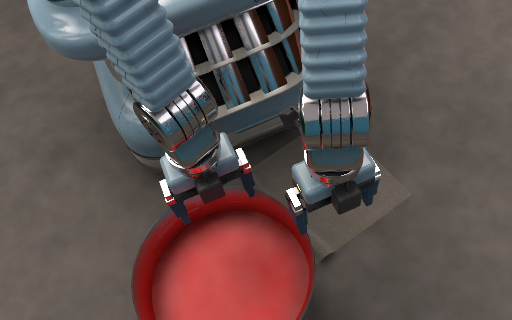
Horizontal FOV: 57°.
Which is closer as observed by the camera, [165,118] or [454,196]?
[165,118]

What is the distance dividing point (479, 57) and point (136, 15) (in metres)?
0.857

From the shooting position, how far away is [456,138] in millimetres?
928

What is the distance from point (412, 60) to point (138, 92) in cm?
75.3

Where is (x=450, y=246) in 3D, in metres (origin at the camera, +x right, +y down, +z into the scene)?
(0.336, 0.149, 0.817)

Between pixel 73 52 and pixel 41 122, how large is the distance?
447mm

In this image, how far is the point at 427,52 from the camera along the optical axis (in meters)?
1.052

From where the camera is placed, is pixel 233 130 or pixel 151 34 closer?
pixel 151 34

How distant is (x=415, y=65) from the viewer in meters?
1.037

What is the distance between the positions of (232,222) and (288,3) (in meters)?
0.393

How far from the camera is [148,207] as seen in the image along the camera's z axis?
3.075 ft

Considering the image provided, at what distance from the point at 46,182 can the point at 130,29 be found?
694 millimetres

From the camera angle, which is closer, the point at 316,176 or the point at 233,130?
the point at 316,176

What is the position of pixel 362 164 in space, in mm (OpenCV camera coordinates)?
(130, 5, 577)

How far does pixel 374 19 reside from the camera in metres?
1.127

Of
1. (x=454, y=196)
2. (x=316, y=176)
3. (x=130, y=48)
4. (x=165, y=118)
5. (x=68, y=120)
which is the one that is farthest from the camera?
(x=68, y=120)

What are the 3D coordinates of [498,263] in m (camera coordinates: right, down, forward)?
(0.406, 0.173, 0.792)

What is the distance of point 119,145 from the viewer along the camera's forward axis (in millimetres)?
1029

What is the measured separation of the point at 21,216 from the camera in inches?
38.01

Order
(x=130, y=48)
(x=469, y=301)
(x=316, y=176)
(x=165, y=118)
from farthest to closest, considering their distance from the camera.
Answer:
(x=469, y=301) → (x=316, y=176) → (x=165, y=118) → (x=130, y=48)

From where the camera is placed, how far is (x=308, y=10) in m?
0.411

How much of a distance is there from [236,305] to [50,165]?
55.1 cm

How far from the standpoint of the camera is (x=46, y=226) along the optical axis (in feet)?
3.101
